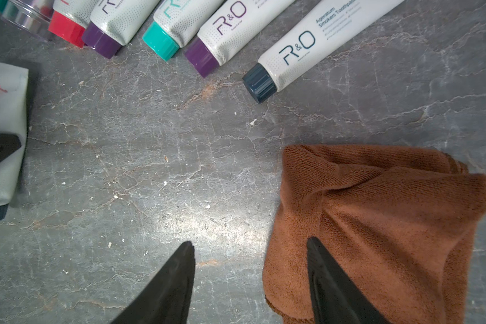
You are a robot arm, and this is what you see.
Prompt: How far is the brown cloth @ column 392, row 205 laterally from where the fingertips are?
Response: Right by 10.6 centimeters.

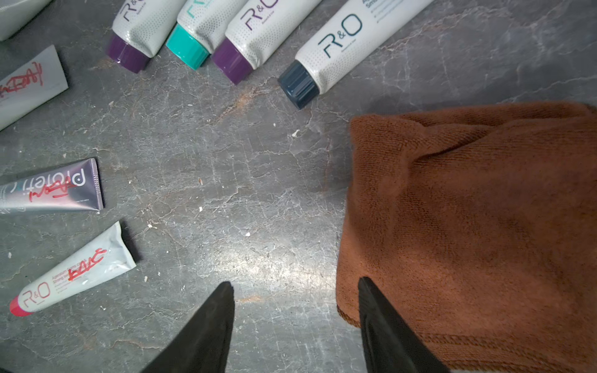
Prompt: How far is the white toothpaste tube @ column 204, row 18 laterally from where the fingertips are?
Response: Left by 7.2 centimeters.

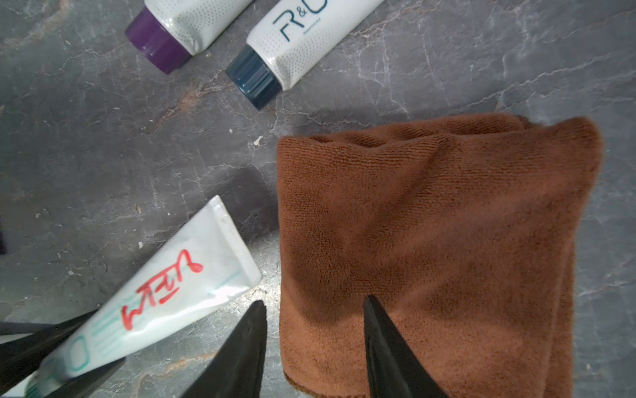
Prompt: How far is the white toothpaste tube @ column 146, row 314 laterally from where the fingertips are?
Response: Left by 9.5 centimeters.

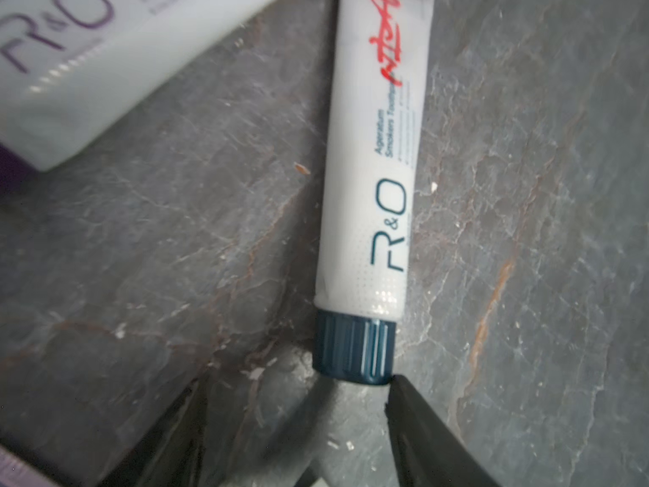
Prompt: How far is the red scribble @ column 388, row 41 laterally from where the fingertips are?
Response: Right by 3.7 centimeters.

